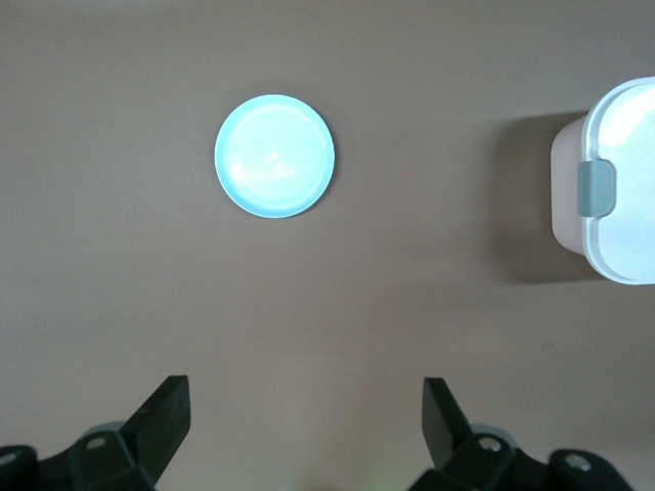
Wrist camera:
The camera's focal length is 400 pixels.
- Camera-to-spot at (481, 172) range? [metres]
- 0.611 meters.
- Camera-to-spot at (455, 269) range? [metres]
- 0.633 meters.
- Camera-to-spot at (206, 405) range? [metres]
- 0.683 meters.
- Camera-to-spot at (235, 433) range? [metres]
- 0.688 meters.
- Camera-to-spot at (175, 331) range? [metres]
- 0.668 meters.
